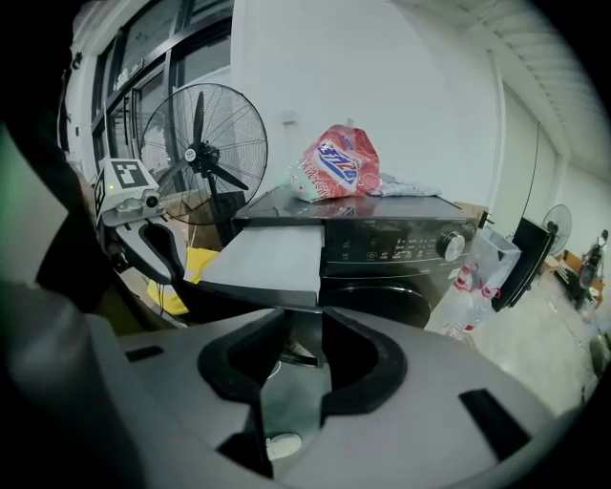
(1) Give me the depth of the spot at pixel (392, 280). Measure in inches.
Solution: Its depth is about 12 in.
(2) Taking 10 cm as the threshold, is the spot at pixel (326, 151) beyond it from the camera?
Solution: yes
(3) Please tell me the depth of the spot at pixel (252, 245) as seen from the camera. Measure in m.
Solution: Close to 0.24 m.
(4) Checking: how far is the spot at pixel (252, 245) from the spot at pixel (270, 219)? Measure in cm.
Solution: About 7 cm, straight-line.
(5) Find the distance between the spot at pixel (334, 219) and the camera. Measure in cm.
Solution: Estimated at 25 cm.
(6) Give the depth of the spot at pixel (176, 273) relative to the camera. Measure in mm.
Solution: 138 mm.
